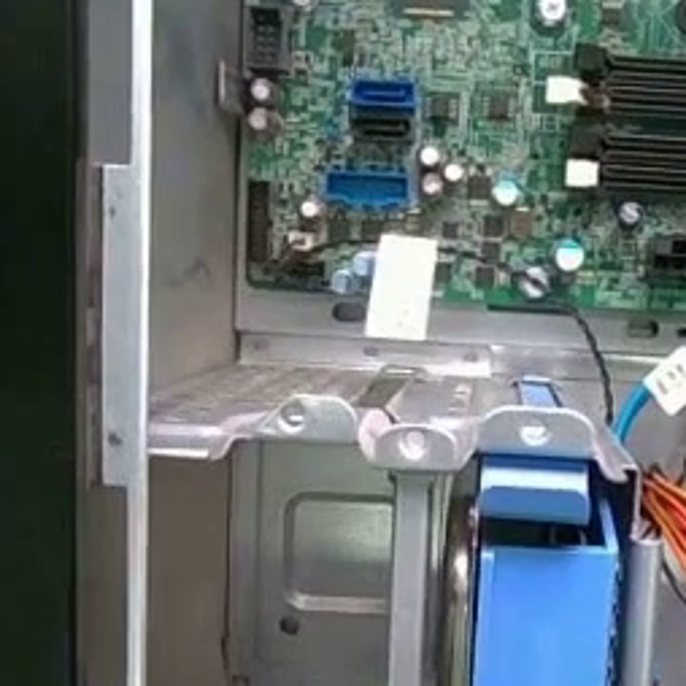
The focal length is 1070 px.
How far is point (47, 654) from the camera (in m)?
0.15
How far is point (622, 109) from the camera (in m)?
0.28
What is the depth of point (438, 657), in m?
0.17
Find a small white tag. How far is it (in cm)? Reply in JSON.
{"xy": [398, 309], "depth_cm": 23.3}
